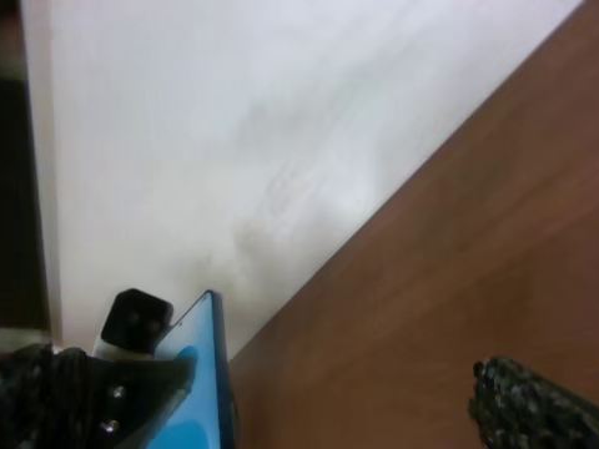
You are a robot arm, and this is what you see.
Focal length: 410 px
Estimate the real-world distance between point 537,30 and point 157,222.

~17.3 inches

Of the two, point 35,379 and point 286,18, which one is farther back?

point 286,18

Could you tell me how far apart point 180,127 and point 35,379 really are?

~13.4 inches

